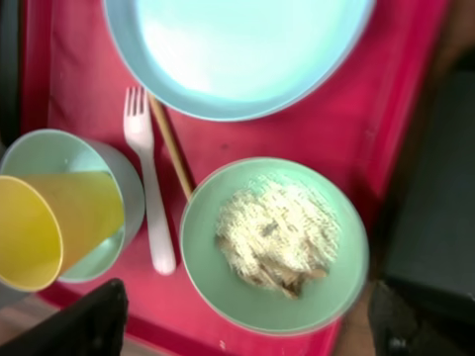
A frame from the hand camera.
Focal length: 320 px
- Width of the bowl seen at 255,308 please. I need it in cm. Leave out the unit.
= 12
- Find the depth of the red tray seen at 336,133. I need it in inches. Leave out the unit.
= 9
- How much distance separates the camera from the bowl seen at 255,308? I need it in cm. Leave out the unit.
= 23
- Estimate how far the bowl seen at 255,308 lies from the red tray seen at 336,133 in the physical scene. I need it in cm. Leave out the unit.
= 14
